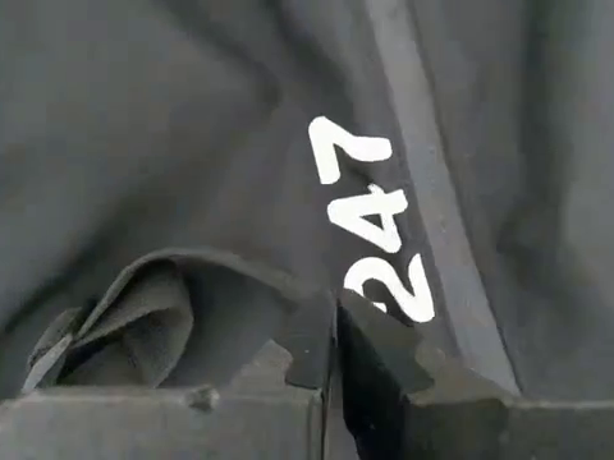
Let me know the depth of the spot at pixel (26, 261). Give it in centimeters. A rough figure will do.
14 cm

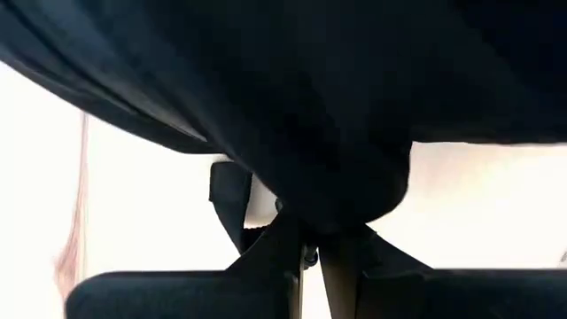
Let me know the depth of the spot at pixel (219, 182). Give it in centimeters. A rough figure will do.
15 cm

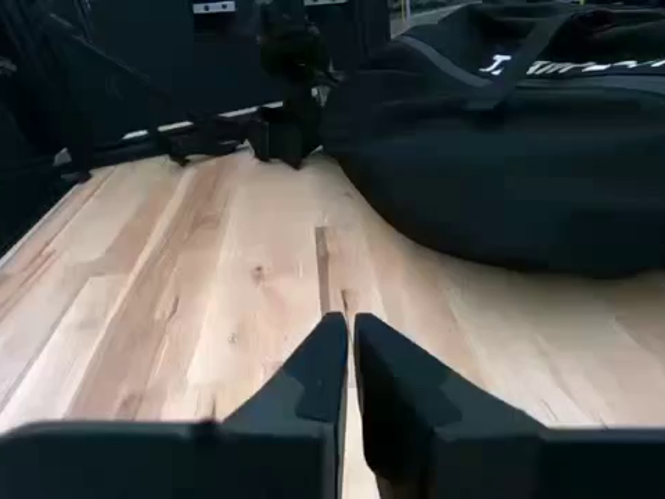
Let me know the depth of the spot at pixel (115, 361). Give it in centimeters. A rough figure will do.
31 cm

